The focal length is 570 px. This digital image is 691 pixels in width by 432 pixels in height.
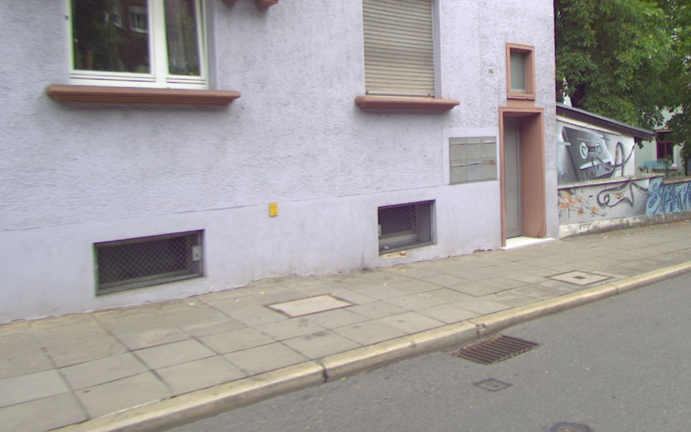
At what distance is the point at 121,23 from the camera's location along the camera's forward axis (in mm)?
10470

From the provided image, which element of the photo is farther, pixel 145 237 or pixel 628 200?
pixel 628 200

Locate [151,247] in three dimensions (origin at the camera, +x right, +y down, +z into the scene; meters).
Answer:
(-2.07, 0.31, 6.26)

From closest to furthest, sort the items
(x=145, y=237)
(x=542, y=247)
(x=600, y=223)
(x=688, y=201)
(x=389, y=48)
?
(x=145, y=237)
(x=389, y=48)
(x=542, y=247)
(x=600, y=223)
(x=688, y=201)

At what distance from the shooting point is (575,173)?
1127 cm

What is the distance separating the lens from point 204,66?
21.0 ft

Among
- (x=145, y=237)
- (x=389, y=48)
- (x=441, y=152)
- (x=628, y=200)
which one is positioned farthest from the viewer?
(x=628, y=200)

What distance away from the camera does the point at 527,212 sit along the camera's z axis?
10318 millimetres

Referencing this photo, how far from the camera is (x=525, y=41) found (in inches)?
370

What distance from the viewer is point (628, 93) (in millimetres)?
17059

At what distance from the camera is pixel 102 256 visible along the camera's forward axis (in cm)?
613

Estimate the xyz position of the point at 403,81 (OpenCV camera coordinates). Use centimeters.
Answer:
(85, -189, 806)

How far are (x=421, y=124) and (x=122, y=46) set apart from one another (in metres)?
5.94

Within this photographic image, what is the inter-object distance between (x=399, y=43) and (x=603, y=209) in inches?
246

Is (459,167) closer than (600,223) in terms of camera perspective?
Yes

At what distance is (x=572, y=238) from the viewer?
1007 cm

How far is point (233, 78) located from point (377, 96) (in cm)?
196

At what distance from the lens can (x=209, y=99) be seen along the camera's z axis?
20.5 ft

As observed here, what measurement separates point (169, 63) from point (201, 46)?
0.39 m

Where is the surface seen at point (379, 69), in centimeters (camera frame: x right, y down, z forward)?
(48, -199, 780)

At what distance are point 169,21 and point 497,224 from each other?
5852mm

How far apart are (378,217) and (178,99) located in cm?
345

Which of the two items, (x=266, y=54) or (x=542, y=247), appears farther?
(x=542, y=247)
